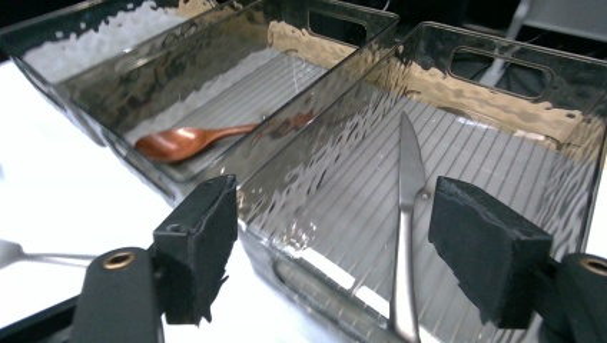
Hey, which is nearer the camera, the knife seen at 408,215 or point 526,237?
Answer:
point 526,237
